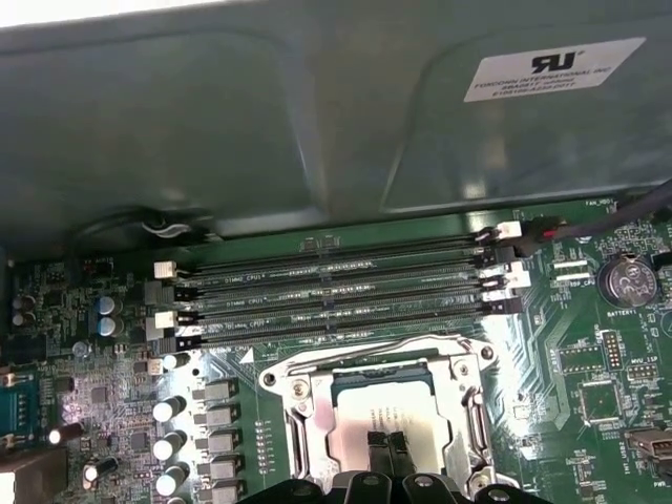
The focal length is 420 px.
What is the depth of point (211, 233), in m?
0.187
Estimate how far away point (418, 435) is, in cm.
16.8
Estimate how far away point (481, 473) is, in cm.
16.7
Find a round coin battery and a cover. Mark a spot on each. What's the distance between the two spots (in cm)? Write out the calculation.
Round coin battery: at (627, 281), depth ≈ 17.8 cm
Cover: at (316, 421), depth ≈ 17.0 cm
Offset in the image plane ≈ 14.6 cm
Depth offset = 17.8 − 17.0 = 0.8 cm
Straight-line distance = √(offset in the image plane² + depth offset²) = √(14.6² + 0.8²) = 14.6 cm
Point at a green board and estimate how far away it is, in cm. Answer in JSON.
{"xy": [588, 358], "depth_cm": 17.9}
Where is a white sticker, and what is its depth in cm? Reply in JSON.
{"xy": [551, 68], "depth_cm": 8.2}
